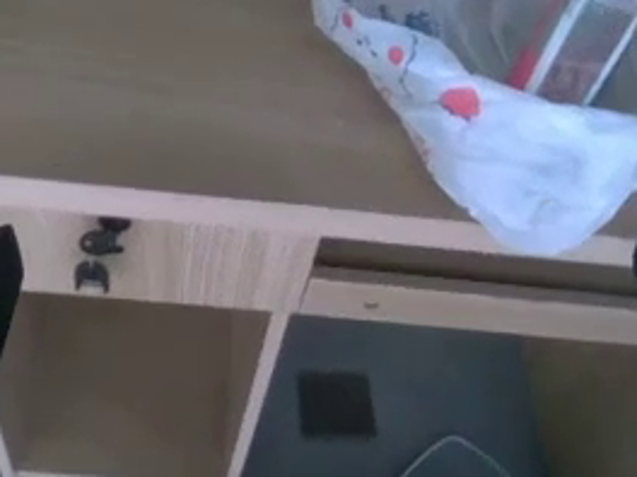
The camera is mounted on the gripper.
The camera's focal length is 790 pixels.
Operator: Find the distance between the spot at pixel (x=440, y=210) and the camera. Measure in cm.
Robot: 54.5
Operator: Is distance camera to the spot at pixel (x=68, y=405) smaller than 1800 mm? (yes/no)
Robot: Yes.
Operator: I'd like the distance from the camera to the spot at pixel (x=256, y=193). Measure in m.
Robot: 0.520
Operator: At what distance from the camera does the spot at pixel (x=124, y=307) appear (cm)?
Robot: 107.7
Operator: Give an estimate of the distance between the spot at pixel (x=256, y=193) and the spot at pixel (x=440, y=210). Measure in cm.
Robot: 12.5
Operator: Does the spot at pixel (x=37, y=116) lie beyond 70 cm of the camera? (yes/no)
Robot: No.
